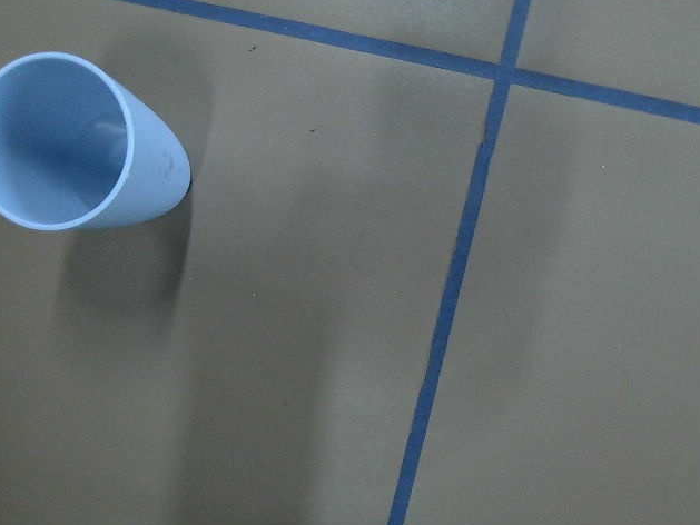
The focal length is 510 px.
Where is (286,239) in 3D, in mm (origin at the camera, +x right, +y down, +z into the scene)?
(-41, -15, 329)

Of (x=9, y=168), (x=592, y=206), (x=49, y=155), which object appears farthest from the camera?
(x=592, y=206)

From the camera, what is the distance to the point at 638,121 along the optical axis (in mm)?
317

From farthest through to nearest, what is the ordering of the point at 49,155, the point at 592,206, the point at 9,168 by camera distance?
the point at 592,206 → the point at 49,155 → the point at 9,168

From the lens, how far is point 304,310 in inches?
12.99

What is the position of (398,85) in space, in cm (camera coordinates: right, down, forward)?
(3.1, -11.2, 32.3)

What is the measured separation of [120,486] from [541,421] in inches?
10.87

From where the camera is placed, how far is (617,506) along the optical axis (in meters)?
0.323

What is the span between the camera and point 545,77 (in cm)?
31.9

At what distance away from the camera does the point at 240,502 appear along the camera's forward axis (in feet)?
1.099

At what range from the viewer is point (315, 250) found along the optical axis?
32.9 centimetres

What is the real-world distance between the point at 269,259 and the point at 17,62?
165 mm

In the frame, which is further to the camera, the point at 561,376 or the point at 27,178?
the point at 561,376

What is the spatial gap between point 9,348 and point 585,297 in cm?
37.5

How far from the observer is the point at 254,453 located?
0.334 m

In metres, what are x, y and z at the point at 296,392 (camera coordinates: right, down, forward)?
(-0.034, 0.084, 0.331)

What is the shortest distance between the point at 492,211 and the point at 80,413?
0.297m

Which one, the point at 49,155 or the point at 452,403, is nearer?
the point at 49,155

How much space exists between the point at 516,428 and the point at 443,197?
6.04 inches

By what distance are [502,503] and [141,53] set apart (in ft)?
1.211

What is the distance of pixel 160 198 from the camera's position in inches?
11.21

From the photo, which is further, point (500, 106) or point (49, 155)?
point (500, 106)

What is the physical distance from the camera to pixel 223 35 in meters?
0.328
